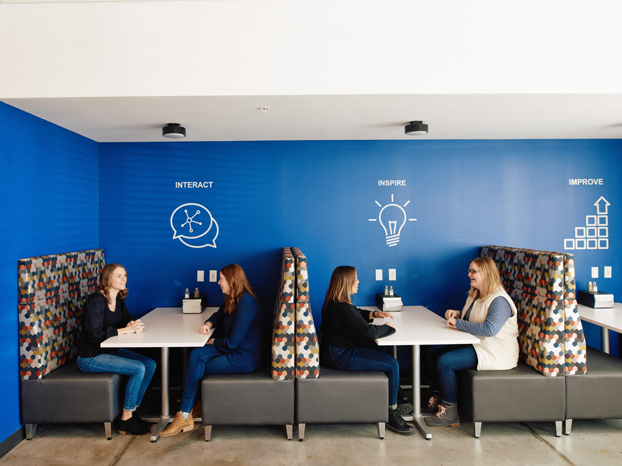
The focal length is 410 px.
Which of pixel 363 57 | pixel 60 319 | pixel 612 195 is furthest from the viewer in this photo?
pixel 612 195

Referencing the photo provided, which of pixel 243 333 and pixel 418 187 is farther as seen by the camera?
pixel 418 187

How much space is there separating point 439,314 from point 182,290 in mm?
2408

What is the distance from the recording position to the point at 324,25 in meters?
2.50

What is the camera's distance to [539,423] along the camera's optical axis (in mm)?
2918

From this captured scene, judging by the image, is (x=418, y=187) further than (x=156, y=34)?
Yes

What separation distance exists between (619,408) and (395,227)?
209 centimetres

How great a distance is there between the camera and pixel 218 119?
3025mm

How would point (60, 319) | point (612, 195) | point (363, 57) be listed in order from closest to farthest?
point (363, 57), point (60, 319), point (612, 195)

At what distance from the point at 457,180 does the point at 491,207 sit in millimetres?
408

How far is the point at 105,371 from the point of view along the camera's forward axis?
9.13ft

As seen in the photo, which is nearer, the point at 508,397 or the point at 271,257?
the point at 508,397

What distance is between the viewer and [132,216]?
3.76 metres

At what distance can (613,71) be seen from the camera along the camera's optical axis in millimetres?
2453

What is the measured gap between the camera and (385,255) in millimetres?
3777

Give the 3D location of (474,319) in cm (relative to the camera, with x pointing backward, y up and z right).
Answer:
(-287, -62, 117)

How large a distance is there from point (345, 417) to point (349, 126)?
7.08 ft

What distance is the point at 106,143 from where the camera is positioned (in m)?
3.77

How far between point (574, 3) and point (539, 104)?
0.60 meters

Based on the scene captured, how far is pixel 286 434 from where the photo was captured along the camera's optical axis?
2832 millimetres

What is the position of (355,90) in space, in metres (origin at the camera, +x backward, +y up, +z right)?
(-2.48, 0.87, 0.27)

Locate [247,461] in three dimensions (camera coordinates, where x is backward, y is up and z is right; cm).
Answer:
(-250, -141, -39)

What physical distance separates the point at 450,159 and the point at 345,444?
8.48 ft
